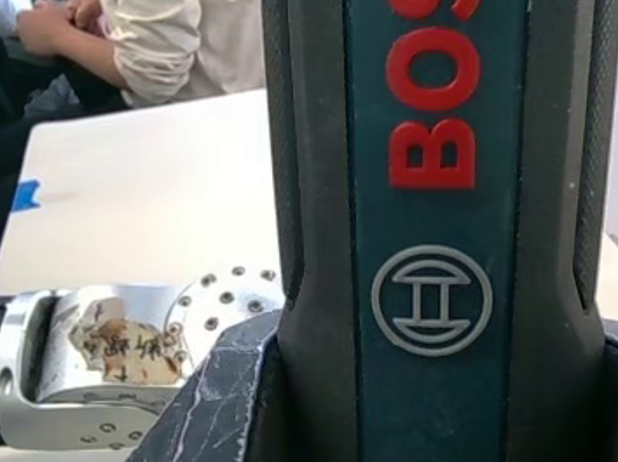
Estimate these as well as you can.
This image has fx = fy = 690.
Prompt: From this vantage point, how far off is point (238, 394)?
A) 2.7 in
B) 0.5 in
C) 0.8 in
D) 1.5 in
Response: A)

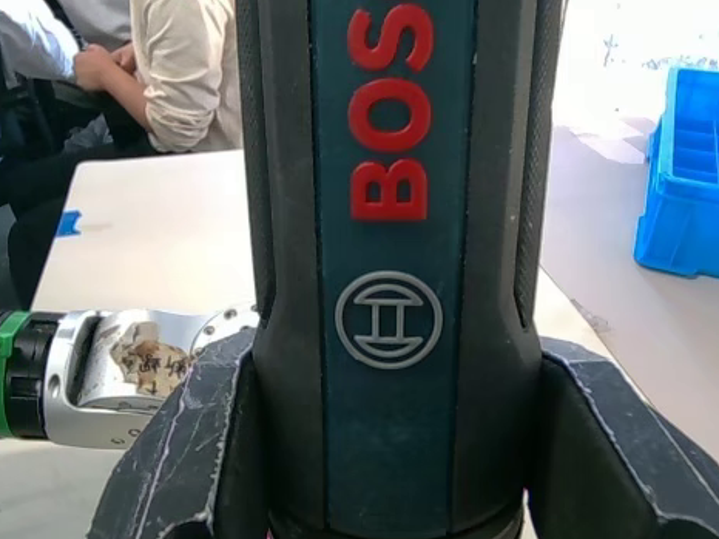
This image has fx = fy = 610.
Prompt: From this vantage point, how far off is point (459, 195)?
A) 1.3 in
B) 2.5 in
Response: B)

